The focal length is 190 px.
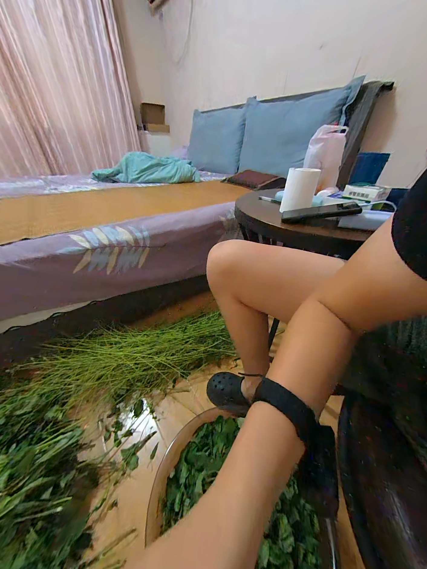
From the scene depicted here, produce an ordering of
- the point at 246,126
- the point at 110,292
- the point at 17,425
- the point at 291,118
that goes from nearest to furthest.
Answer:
the point at 17,425
the point at 110,292
the point at 291,118
the point at 246,126

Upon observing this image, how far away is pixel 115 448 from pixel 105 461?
35 millimetres

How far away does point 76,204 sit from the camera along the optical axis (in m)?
1.38

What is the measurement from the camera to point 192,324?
83.7 centimetres

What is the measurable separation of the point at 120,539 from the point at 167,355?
42.8 cm

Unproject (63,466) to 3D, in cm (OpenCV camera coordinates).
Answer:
(-39.5, 47.6, 50.6)

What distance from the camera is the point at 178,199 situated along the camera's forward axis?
1612mm

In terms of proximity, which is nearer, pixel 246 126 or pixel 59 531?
pixel 59 531

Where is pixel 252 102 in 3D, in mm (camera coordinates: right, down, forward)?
(335, -1554, 1648)

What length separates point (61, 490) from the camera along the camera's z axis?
473 millimetres

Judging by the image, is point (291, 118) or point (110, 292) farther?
point (291, 118)

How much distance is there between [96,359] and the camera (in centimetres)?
65.3

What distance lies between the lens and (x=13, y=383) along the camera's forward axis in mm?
625

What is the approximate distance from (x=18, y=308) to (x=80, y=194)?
3.387ft

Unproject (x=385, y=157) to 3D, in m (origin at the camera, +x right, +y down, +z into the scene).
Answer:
(0.551, -0.407, 0.618)

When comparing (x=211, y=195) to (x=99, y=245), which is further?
(x=211, y=195)

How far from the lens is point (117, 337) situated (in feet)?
2.34

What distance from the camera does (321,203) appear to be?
565 mm

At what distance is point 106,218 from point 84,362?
1273mm

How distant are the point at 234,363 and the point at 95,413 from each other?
514mm

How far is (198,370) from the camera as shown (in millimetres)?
767

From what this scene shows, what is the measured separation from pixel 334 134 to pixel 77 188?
4.922ft

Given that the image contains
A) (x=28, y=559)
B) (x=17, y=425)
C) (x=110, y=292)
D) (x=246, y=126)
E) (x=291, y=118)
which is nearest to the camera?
(x=28, y=559)
